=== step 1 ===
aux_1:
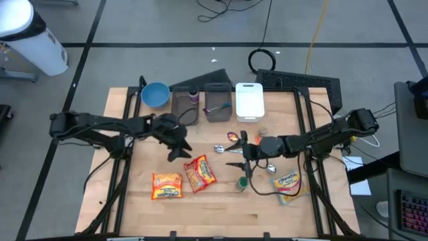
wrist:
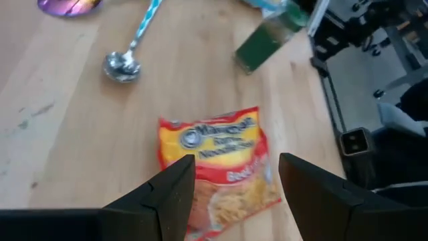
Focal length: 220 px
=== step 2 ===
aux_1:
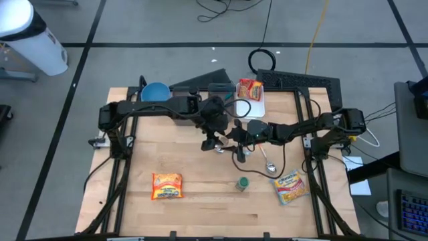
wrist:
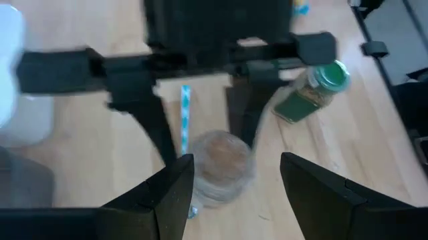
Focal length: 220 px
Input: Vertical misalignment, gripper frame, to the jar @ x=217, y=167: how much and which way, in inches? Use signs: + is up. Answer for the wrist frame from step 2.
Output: -0.2
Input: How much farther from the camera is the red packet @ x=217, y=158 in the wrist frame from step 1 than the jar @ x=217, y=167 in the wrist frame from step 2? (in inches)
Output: 3.6
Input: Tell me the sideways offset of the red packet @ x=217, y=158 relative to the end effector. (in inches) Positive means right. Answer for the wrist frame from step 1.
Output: -0.3
